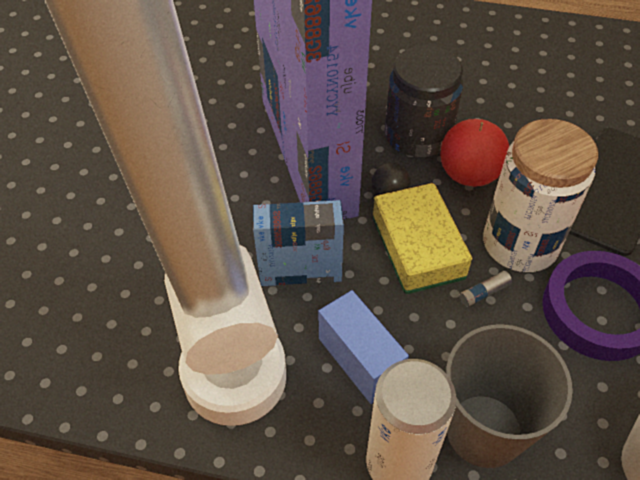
Estimate how far point <359, 441> lies from the jar at <422, 100> in the physical scene. Give it in cm. Just the number.
33

Say whether point <443, 30> is located less than 220cm from the camera that shot this. Yes or no?
yes

Distance from the ball at <390, 179> to point <566, 166> (cm)? Just the number.
18

What depth does the camera see the battery at <485, 288> at (cm)? Just the number.
66

I'd like the distance from the camera to point <595, 210>. Give it in cm. Just the number.
72

Camera distance of the jar at <422, 100> (cm)? Just the number.
71

